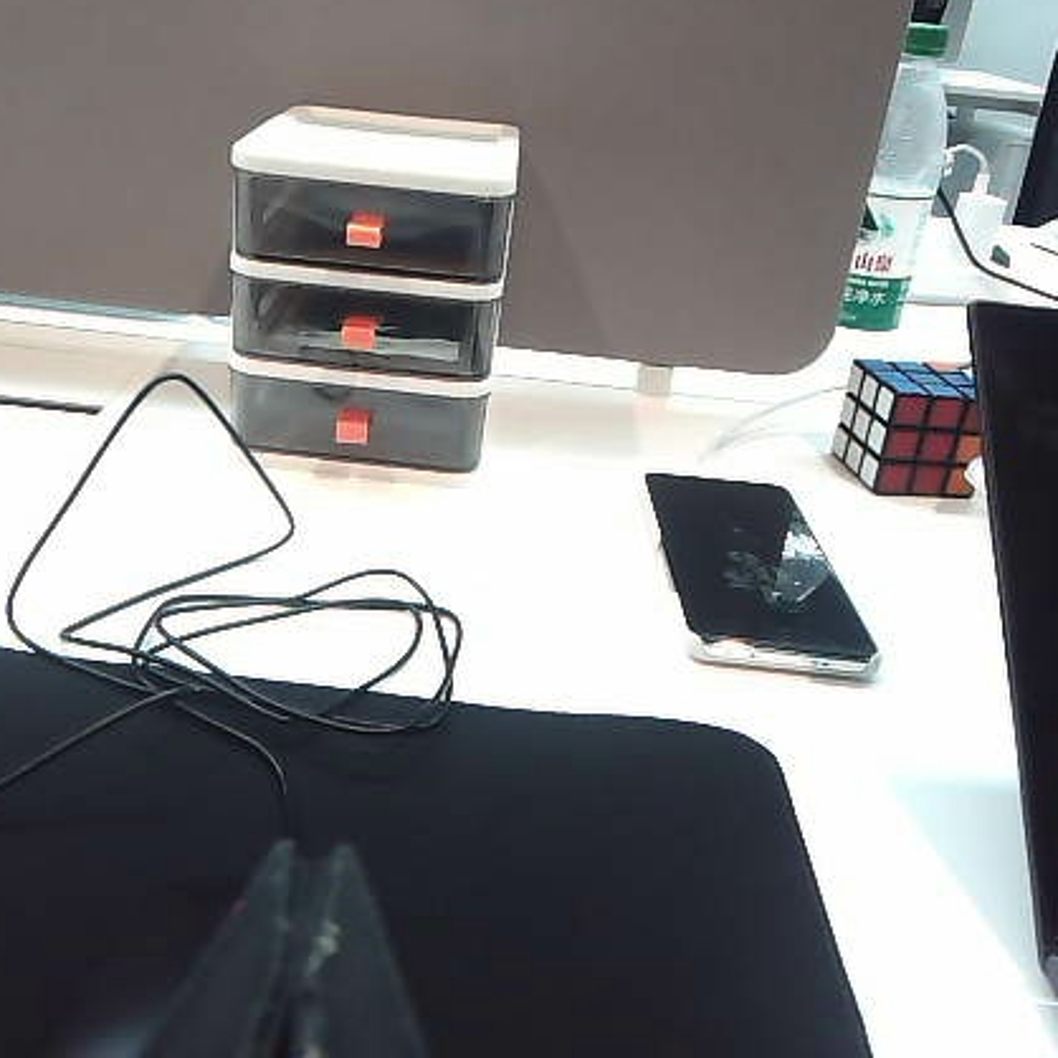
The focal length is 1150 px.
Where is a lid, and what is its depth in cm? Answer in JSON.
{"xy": [317, 145], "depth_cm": 54.8}
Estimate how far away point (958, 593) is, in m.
0.52
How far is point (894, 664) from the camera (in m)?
0.46
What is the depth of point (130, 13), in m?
0.65
